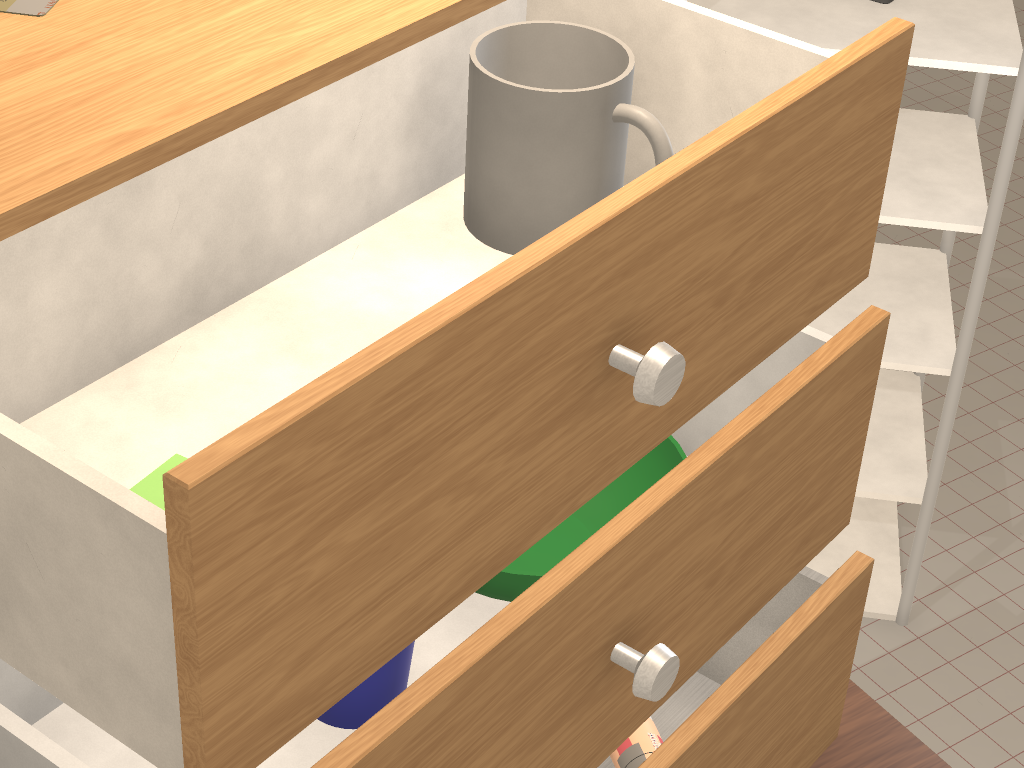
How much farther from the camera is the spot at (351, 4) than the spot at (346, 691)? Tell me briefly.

It's 5.8 inches deeper.

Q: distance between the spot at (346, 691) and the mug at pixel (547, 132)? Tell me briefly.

Somewhere around 13.8 inches.

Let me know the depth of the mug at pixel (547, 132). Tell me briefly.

Looks like 37.8 inches.

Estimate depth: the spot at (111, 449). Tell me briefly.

33.5 inches or so.

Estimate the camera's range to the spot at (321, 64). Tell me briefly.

The camera is 32.4 inches from the spot at (321, 64).

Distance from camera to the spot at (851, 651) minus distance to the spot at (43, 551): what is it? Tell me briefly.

About 17.7 inches further away.

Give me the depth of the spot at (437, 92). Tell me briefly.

Somewhere near 40.3 inches.

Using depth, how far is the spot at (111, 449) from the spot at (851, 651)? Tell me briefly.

They're about 19.5 inches apart.

